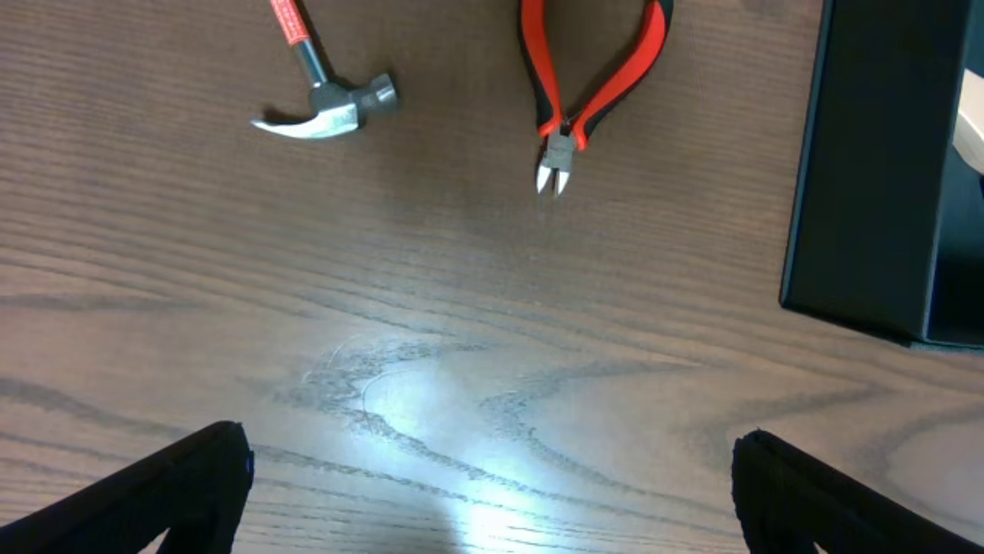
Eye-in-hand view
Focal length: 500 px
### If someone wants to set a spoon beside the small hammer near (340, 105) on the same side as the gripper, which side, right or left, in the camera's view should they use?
right

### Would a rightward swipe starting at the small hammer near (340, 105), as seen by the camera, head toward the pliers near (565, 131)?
yes

